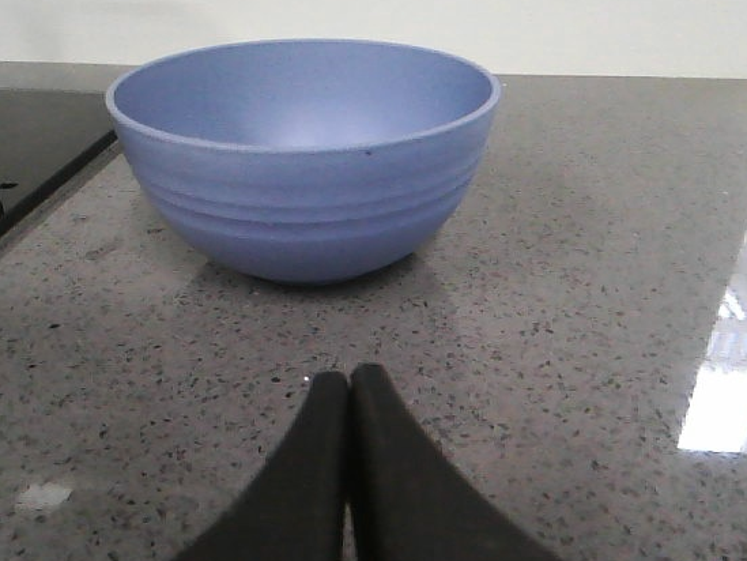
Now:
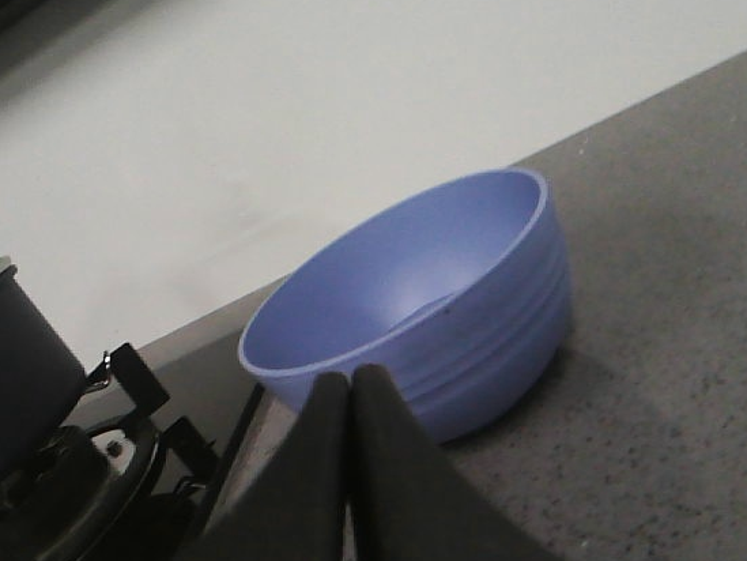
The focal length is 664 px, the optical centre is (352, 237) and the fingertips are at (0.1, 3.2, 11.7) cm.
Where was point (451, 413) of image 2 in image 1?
[308, 253]
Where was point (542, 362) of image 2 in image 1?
[403, 251]
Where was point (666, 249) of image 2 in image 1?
[541, 207]
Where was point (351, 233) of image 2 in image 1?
[265, 44]
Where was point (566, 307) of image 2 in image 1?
[449, 212]
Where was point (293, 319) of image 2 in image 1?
[170, 95]
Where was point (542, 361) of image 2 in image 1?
[404, 250]
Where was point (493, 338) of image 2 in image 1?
[389, 200]
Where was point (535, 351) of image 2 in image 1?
[408, 236]
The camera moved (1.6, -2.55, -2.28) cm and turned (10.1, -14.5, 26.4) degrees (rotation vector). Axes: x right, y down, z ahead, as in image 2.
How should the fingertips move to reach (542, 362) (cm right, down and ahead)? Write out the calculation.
Match in image 1: (403, 251)
Lens distortion: small
With the camera's turn undone = (403, 251) rotated by (-10.1, 14.5, -26.4) degrees = (605, 304)
Shift in x = 605 − 542 = 63 px
Pixels from centre = 605 − 352 = 253 px
Depth = (focal length × move right − pixels from centre × move ahead) / shift = (664 × 1.6 − 253 × (-2.28)) / 63 = (1062.4 − (-576.84)) / 63 = 1639.24 / 63 = 26.0 cm
Right of the camera = (x − centre x) × depth / focal length = (542 − 352) × 26.0 / 664 = 7.4 cm
Down from the camera = (y − centre y) × depth / focal length = (362 − 237) × 26.0 / 664 = 4.9 cm
Offset = (right, down, depth) − fingertips = (7.4, 4.9, 26.0) − (0.1, 3.2, 11.7) = (7.3, 1.7, 14.3) cm
Would closing now pinch that exact spot? no
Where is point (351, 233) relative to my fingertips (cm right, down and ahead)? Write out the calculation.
Match in image 1: (265, 44)
Lens distortion: small
With the camera's turn undone = (265, 44) rotated by (-10.1, 14.5, -26.4) degrees = (381, 183)
Shift in y = 183 − 233 = -50 px
Pixels from centre = 183 − 237 = -54 px
Depth = (focal length × move down − pixels from centre × move ahead) / shift = (664 × (-2.55) − (-54) × (-2.28)) / (-50) = (-1693.2 − 123.12) / (-50) = -1816.32 / (-50) = 36.3 cm
Right of the camera = (x − centre x) × depth / focal length = (351 − 352) × 36.3 / 664 = -0.1 cm
Down from the camera = (y − centre y) × depth / focal length = (233 − 237) × 36.3 / 664 = -0.2 cm
Offset = (right, down, depth) − fingertips = (-0.1, -0.2, 36.3) − (0.1, 3.2, 11.7) = (-0.2, -3.4, 24.6) cm
Would closing now pinch that exact spot? no
